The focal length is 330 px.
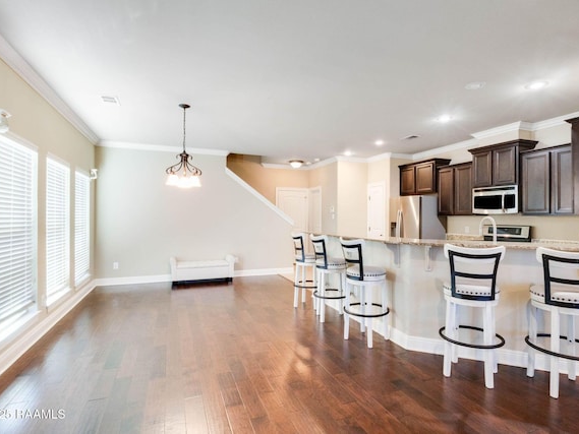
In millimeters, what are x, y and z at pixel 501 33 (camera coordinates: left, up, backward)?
(-1597, 1389, -2420)

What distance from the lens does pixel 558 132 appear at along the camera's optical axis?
4.48 metres

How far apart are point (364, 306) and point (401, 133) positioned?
314cm

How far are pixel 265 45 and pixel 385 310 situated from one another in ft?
8.92

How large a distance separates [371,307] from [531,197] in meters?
3.06

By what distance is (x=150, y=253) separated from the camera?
21.0ft

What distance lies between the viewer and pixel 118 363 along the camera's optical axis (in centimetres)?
292

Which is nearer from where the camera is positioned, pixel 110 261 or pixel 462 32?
pixel 462 32

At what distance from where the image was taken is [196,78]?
3.32 metres

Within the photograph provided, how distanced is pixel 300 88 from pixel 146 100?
1.86 m

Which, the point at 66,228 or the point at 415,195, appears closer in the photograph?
the point at 66,228

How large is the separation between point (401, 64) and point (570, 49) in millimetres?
1352

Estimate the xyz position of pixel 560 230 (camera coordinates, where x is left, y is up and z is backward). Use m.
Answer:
(-3.78, -0.18, -4.45)

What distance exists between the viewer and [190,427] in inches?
79.7

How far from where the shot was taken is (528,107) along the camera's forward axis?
401cm

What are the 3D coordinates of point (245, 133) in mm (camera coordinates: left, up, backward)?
(713, 1373, -5421)

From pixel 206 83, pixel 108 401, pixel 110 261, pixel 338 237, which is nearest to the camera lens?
pixel 108 401

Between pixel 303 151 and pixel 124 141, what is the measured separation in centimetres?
342

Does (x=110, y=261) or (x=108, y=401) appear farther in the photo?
(x=110, y=261)

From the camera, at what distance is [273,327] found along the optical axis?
3802 millimetres

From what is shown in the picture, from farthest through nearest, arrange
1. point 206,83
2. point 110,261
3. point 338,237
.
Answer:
point 110,261 → point 338,237 → point 206,83

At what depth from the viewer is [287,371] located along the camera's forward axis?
8.95ft

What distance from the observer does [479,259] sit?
2.46 m
